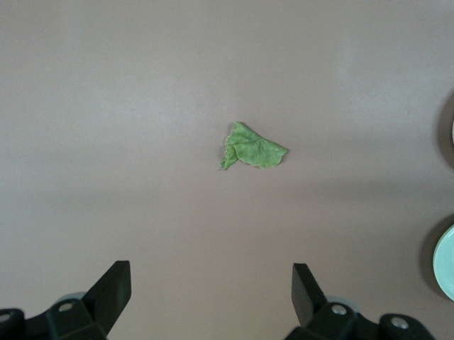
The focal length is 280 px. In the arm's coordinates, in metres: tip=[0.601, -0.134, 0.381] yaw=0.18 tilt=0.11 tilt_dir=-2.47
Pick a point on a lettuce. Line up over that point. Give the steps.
Lettuce: pixel (252, 149)
Going straight down, the gripper lands at: (243, 176)
Error right in the picture ≈ 0.019 m
Error up in the picture ≈ 0.056 m
Picture right, in the arm's axes = (cos(yaw), sin(yaw)) = (cos(0.18), sin(0.18)) = (0.984, 0.179)
Picture up, in the arm's axes = (-sin(yaw), cos(yaw)) = (-0.179, 0.984)
Move = error right * picture right + error up * picture up = 0.019 * (0.984, 0.179) + 0.056 * (-0.179, 0.984) = (0.009, 0.059) m
New position = tip + move = (0.601, -0.134) + (0.009, 0.059) = (0.610, -0.075) m
Length of the move = sqrt(0.009^2 + 0.059^2) = 0.060 m
Already lined up (within 0.02 m)? 0.060 >= 0.02, so no
